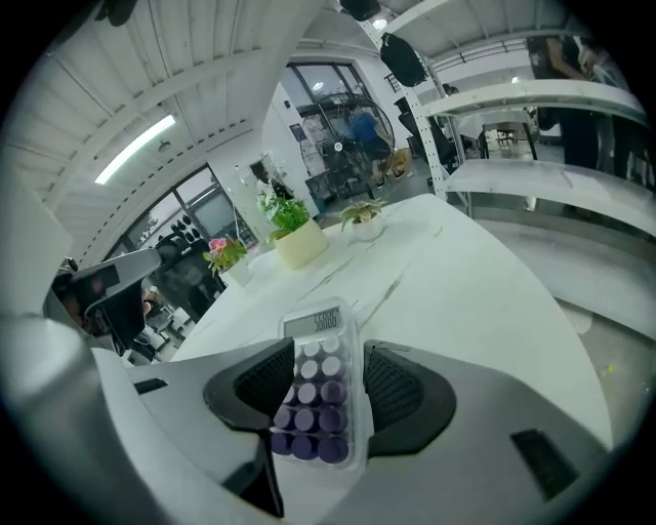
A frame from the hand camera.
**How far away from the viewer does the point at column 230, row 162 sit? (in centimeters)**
About 255.6 centimeters.

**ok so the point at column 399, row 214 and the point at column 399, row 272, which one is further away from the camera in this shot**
The point at column 399, row 214.

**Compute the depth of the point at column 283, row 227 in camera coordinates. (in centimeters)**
About 32.5 centimeters.

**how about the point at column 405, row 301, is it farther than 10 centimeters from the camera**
Yes.

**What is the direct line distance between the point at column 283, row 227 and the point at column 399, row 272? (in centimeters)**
About 25.0 centimeters.

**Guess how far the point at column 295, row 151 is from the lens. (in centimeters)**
About 312.2 centimeters.

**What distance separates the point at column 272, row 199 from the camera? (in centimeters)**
About 29.4 centimeters.

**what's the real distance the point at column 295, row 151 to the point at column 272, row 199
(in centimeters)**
About 384.3 centimeters.

